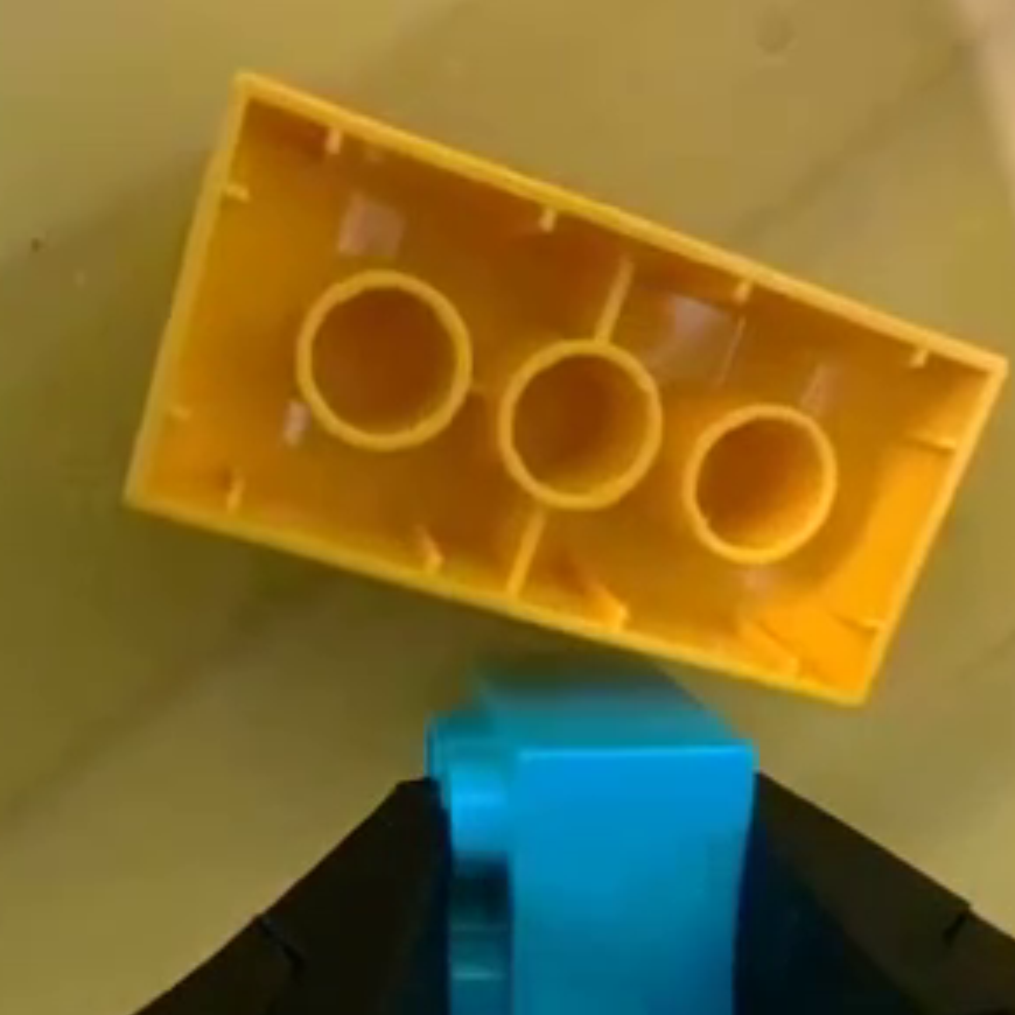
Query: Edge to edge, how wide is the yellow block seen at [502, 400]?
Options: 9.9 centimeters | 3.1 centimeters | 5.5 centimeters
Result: 3.1 centimeters
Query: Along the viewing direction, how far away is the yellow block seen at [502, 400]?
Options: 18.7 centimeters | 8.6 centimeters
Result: 8.6 centimeters
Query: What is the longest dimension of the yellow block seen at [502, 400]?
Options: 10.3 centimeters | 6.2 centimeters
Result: 6.2 centimeters
